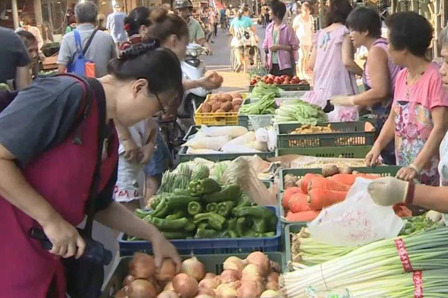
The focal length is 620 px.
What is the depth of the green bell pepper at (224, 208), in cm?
325.2
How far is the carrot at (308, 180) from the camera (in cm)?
378.9
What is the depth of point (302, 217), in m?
3.396
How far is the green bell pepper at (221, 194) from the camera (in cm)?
333.4
